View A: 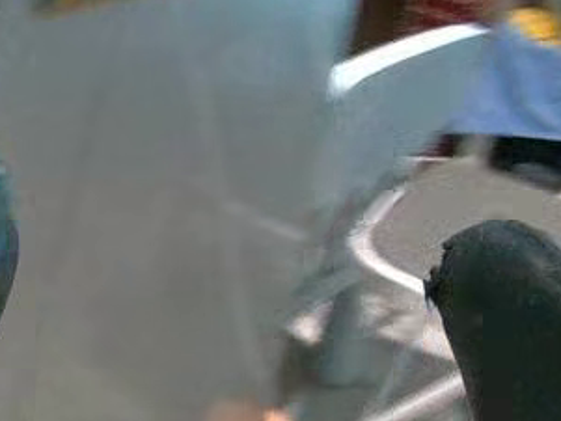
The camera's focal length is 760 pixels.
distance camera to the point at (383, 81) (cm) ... 87.3
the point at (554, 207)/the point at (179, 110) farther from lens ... point at (554, 207)
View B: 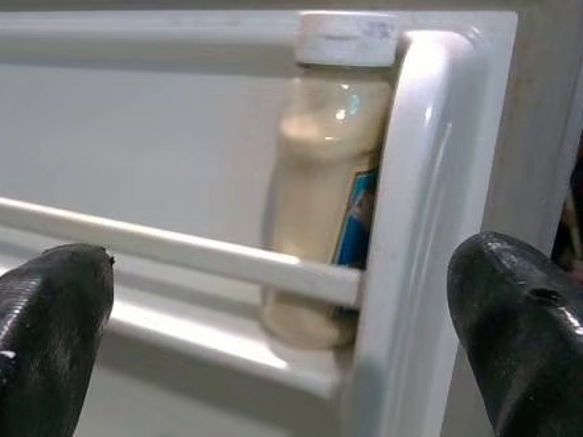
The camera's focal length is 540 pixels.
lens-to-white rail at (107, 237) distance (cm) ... 25.7
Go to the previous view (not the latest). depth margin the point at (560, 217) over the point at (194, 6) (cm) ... 61.1
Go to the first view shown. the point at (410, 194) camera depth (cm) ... 104.3
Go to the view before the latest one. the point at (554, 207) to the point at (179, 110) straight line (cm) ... 73.7
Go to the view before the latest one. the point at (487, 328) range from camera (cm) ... 9.6
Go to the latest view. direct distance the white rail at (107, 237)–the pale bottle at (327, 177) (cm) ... 11.1
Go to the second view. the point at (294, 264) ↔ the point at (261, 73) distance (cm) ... 10.5
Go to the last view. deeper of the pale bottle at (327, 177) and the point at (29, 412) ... pale bottle at (327, 177)
